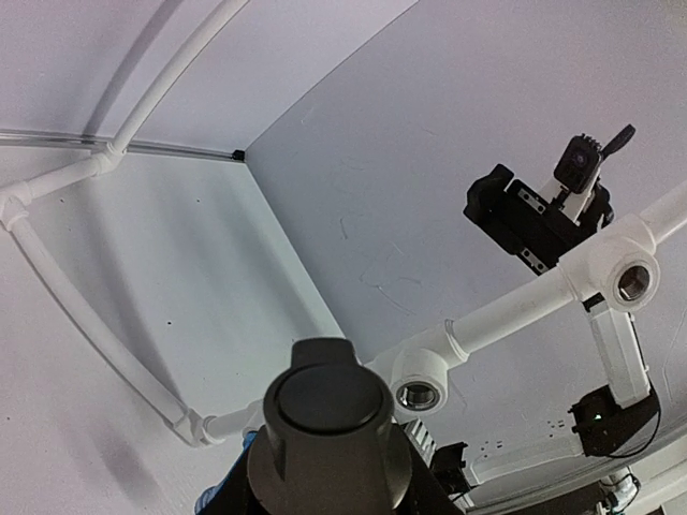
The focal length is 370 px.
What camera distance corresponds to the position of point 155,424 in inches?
13.71

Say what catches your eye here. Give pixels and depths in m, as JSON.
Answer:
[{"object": "open tee socket", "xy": [419, 392], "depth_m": 0.219}, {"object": "black faucet", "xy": [327, 412], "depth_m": 0.063}]

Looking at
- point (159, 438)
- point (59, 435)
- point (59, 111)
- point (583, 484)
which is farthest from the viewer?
point (583, 484)

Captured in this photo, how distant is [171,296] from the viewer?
46.9 cm

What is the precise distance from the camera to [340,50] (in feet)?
2.24

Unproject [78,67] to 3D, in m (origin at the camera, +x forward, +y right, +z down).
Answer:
(0.376, -0.355, -0.256)

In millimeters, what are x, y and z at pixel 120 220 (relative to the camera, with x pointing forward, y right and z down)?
(463, -307, -44)

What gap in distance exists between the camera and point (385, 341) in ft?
2.45

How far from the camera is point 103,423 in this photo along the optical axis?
0.991ft

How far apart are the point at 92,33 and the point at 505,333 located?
1.837 ft

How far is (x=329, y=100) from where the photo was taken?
74.5cm

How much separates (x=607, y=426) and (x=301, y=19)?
0.81m

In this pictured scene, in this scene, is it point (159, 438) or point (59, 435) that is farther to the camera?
point (159, 438)

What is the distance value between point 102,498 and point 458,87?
2.672 ft

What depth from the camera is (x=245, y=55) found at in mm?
561

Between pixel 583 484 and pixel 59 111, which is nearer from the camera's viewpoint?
pixel 59 111

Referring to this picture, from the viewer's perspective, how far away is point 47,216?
1.196 ft

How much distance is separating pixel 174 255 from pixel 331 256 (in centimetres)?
35.6
